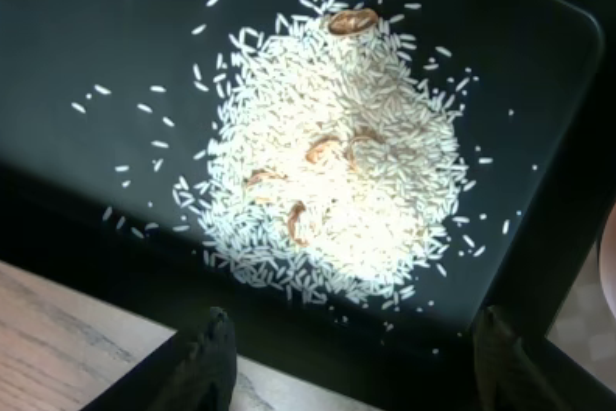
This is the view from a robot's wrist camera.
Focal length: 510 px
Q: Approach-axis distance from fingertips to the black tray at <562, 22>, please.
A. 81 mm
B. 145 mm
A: B.
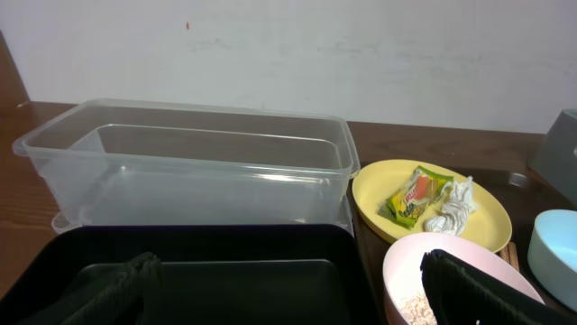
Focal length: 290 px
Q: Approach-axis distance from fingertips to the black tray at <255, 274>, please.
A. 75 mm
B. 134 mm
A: B.
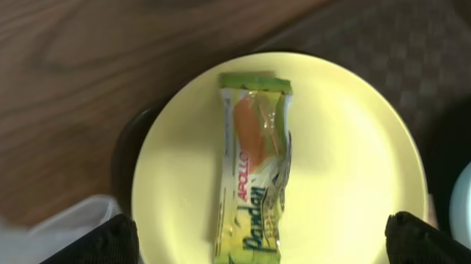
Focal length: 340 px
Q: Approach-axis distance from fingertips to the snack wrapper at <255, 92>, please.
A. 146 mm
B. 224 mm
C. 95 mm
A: A.
